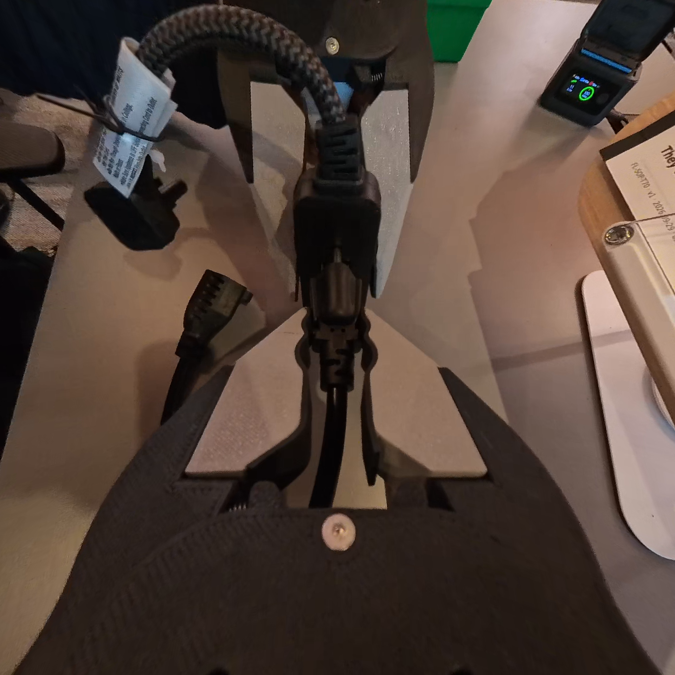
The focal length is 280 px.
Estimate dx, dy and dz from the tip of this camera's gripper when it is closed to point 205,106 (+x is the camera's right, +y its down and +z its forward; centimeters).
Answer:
(-10.9, -17.7, 8.2)

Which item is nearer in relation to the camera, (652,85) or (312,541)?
(312,541)

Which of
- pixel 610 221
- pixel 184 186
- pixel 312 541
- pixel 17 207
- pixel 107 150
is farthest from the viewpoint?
pixel 17 207

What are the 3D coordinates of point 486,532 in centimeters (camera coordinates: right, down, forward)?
(2.6, 3.4, 5.0)

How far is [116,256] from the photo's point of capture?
0.226m

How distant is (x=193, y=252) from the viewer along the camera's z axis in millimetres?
234

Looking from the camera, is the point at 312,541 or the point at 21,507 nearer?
the point at 312,541

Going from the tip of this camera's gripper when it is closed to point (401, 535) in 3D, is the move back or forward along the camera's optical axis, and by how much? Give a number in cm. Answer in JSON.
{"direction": "back", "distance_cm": 10.3}

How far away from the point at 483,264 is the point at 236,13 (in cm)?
24.4

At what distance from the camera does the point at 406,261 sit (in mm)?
253

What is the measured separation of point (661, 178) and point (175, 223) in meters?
0.265

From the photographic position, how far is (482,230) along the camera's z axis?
274 mm

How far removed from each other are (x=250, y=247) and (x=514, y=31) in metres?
0.509

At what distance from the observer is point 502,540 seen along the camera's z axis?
5.2cm

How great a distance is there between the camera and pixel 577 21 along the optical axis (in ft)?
1.409

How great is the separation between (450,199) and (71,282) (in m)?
0.336

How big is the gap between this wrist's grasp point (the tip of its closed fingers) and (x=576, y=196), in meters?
0.325

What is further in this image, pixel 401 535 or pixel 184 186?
pixel 184 186

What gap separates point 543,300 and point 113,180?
0.308 metres

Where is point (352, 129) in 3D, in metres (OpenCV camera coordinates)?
(0.005, -0.071, 0.097)

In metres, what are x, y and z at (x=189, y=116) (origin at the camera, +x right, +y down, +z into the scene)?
(-0.130, -0.193, 0.248)

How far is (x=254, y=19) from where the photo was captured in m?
0.080

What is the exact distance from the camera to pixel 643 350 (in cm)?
15.6

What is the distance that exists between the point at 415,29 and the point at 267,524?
0.196 m

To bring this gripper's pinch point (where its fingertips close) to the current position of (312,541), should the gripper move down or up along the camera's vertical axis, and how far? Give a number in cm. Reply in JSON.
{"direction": "down", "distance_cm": 4.9}

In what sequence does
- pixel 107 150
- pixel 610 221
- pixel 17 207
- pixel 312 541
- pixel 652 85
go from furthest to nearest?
pixel 17 207 → pixel 652 85 → pixel 610 221 → pixel 107 150 → pixel 312 541

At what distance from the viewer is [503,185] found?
0.973 ft
